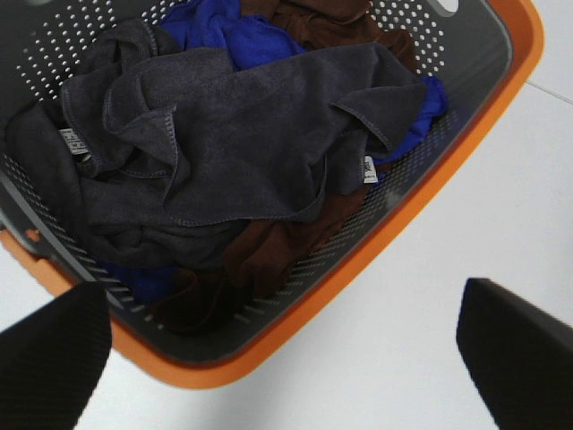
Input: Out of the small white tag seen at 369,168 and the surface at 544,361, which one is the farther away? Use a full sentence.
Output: Depth comparison of the small white tag seen at 369,168 and the surface at 544,361: the farther is the small white tag seen at 369,168.
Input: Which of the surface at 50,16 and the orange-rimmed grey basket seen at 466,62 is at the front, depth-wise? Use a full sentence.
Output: Checking the surface at 50,16 against the orange-rimmed grey basket seen at 466,62, the one with less depth is the surface at 50,16.
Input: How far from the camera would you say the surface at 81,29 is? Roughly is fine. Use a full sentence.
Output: The depth at the surface at 81,29 is 338 mm.
